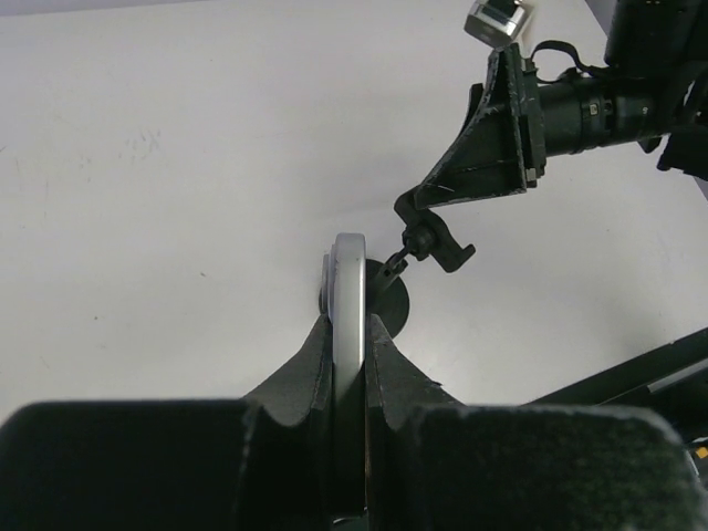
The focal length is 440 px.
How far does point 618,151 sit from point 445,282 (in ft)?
1.330

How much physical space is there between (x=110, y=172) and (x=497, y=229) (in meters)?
0.516

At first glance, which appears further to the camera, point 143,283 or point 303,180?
point 303,180

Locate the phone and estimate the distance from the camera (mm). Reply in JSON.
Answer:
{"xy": [351, 277], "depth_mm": 111}

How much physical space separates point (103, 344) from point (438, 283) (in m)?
0.403

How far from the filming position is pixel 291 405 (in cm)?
7.3

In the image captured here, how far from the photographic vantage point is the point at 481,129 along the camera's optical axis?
30.9 cm

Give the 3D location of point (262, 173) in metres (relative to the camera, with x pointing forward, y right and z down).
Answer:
(0.573, -0.124, -0.131)

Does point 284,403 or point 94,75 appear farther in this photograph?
point 94,75

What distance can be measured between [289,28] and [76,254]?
44.6cm

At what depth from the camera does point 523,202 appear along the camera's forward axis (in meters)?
0.639

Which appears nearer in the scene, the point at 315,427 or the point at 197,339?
the point at 315,427

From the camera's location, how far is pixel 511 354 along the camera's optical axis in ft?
1.836

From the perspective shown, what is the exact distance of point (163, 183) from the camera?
542mm

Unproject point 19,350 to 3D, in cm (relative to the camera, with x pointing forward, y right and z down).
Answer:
(45.4, -35.7, 8.2)

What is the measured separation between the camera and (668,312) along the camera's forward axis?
62.7 cm

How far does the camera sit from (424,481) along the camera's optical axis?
0.114 ft

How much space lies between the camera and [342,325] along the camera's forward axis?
0.358ft
